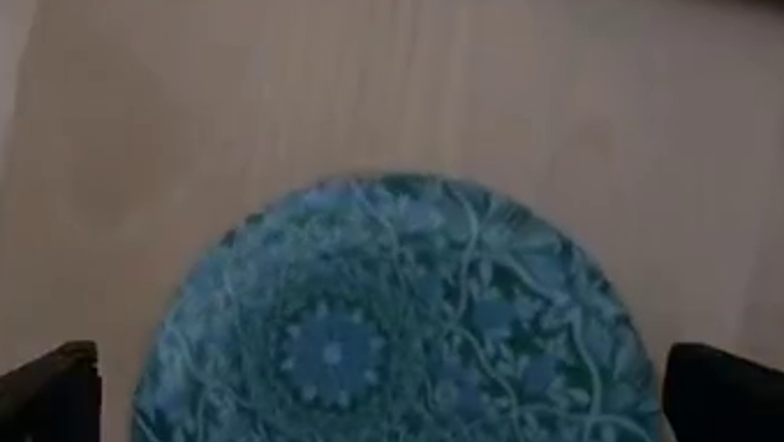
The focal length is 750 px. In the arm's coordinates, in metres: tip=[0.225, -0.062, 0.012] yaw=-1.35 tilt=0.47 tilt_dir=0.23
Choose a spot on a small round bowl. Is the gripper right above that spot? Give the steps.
Small round bowl: pixel (394, 410)
Going straight down, the gripper lands at: (383, 376)
Gap right in the image ~ -0.001 m
Gap up in the image ~ -0.004 m
Image right, in the arm's axes = (cos(yaw), sin(yaw)) = (cos(-1.35), sin(-1.35)) = (0.219, -0.976)
Image up, in the arm's axes = (-sin(yaw), cos(yaw)) = (0.976, 0.219)
Move = gap right * image right + gap up * image up = -0.001 * (0.219, -0.976) + (-0.004) * (0.976, 0.219) = (-0.004, 0.000) m
Goal = tip + move = (0.225, -0.062) + (-0.004, 0.000) = (0.221, -0.062) m
Length of the move = sqrt((-0.004)**2 + 0.000**2) = 0.004 m
Lined up (within 0.02 m)? 0.004 < 0.02, so yes
